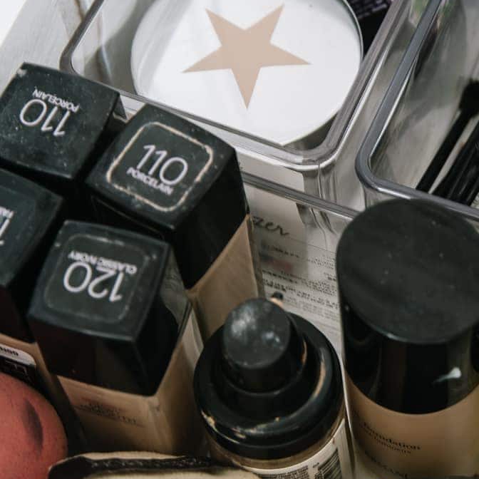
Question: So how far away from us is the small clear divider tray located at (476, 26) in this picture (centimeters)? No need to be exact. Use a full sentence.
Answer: Looking through the camera, the small clear divider tray located at (476, 26) is about 62 centimeters away.

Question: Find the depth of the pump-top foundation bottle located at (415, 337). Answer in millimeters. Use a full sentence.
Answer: The pump-top foundation bottle located at (415, 337) appears at a camera distance of 430 millimeters.

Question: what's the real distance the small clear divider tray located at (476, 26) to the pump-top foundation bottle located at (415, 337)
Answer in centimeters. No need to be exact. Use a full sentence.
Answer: The actual distance between the small clear divider tray located at (476, 26) and the pump-top foundation bottle located at (415, 337) is close to 21 centimeters.

